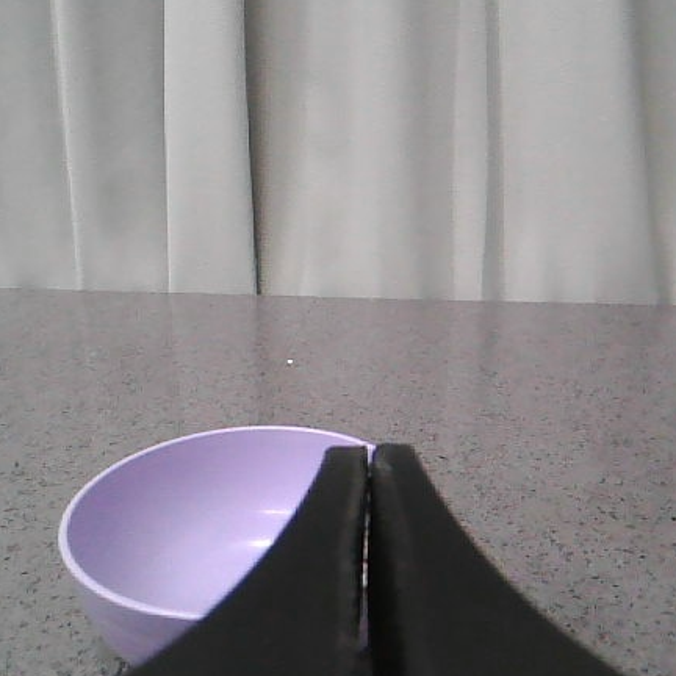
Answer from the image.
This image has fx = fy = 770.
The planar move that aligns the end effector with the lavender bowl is 3.2 inches left and 5.2 inches down.
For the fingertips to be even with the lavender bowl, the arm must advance 6.9 inches.
